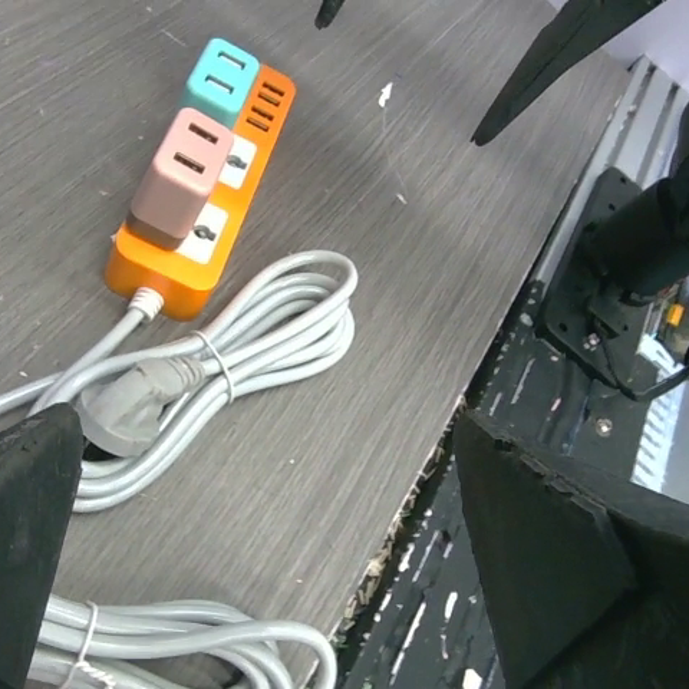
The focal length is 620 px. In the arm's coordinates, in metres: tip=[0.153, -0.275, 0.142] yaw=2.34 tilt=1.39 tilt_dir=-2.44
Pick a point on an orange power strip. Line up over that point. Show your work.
Orange power strip: pixel (177, 272)
Where the gripper would land: (158, 533)
Gap right in the picture: about -0.009 m, ignoring height (the point only appears right of the landing spot because of the viewpoint)
Gap up in the picture: about 0.105 m
Picture right, in the arm's axes = (cos(yaw), sin(yaw)) = (cos(2.34), sin(2.34)) = (-0.696, 0.718)
Picture up, in the arm's axes = (-sin(yaw), cos(yaw)) = (-0.718, -0.696)
Move = gap right * picture right + gap up * picture up = -0.009 * (-0.696, 0.718) + 0.105 * (-0.718, -0.696) = (-0.069, -0.080) m
Goal = tip + move = (0.153, -0.275) + (-0.069, -0.080) = (0.084, -0.355) m
Length of the move = sqrt((-0.069)^2 + (-0.080)^2) = 0.106 m
Lined up already (within 0.02 m)? 0.106 >= 0.02, so no
